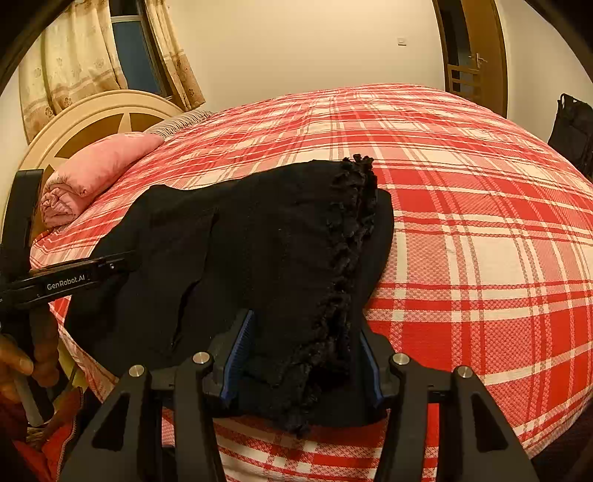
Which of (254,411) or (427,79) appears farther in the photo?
(427,79)

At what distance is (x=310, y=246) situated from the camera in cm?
12.2

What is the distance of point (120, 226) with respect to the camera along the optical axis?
8.18 inches

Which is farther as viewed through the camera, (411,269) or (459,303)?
(411,269)

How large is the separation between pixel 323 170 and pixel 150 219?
0.598 ft

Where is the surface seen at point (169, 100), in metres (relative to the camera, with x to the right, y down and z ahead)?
(-1.107, -1.315, 1.380)

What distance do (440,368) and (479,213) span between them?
141mm

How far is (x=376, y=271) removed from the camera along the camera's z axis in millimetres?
131

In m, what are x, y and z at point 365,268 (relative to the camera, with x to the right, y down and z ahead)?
(0.039, 0.008, 0.130)

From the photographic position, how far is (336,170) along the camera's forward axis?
14.2 cm

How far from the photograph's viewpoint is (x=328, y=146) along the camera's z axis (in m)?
0.30

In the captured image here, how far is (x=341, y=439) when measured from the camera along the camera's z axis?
8.8 centimetres

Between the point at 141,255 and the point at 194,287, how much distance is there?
8.2cm

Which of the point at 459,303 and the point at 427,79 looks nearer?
the point at 459,303

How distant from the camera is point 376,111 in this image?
43.6cm

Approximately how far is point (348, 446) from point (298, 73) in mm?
2252

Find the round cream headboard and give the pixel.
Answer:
(93,119)

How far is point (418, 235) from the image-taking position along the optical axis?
153 mm
